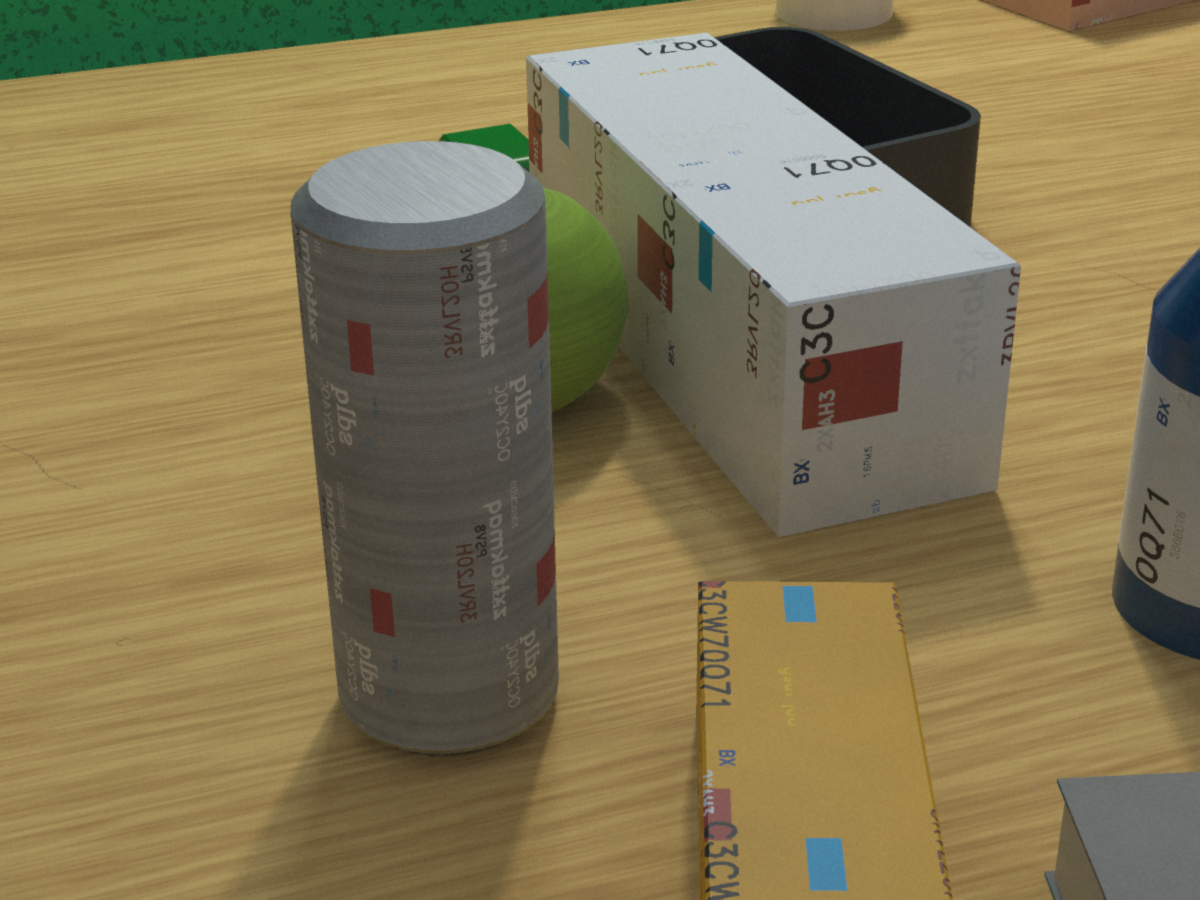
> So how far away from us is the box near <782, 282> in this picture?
505mm
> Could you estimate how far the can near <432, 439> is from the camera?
404mm
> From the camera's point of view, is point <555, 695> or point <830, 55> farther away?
Point <830, 55>
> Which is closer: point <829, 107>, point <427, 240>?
Point <427, 240>
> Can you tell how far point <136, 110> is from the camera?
830mm
